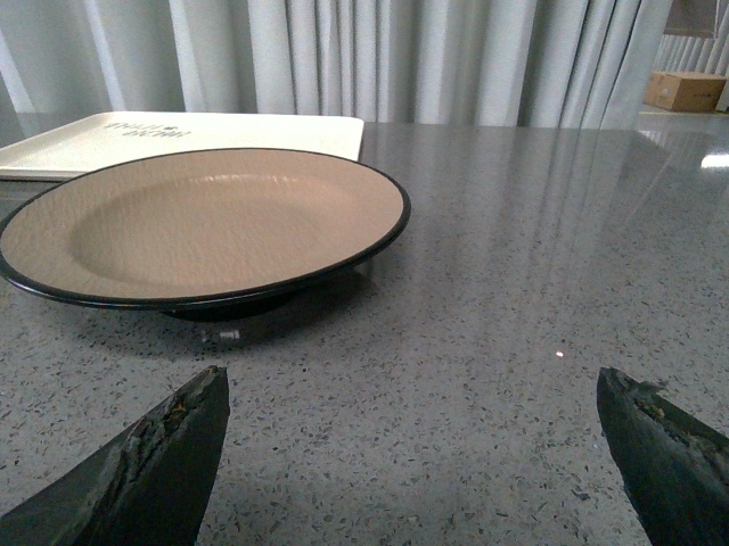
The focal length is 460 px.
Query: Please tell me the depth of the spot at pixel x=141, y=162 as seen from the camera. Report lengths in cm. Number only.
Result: 31.5
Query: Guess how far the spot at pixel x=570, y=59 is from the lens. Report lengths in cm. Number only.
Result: 62.3
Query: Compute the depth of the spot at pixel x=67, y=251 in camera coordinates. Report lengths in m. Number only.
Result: 0.222
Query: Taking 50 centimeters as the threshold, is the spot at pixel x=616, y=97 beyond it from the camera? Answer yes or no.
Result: Yes.
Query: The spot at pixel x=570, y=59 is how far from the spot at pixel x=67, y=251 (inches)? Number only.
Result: 25.8
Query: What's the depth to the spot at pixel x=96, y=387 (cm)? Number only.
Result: 19.7
